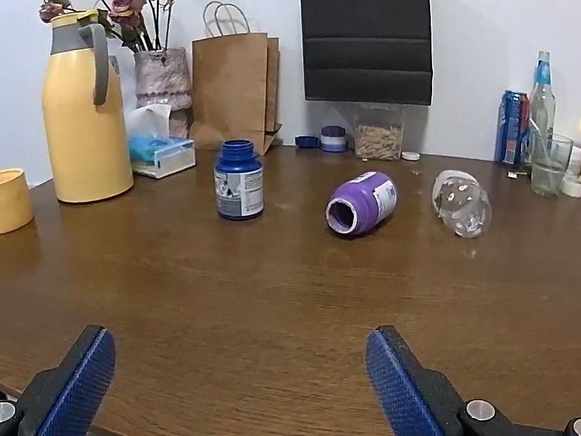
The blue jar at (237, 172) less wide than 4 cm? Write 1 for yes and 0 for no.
0
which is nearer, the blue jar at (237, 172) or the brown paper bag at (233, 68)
blue jar
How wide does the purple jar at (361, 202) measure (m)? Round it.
0.06
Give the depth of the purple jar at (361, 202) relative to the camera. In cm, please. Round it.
45
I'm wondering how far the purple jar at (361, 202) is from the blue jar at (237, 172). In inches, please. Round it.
6
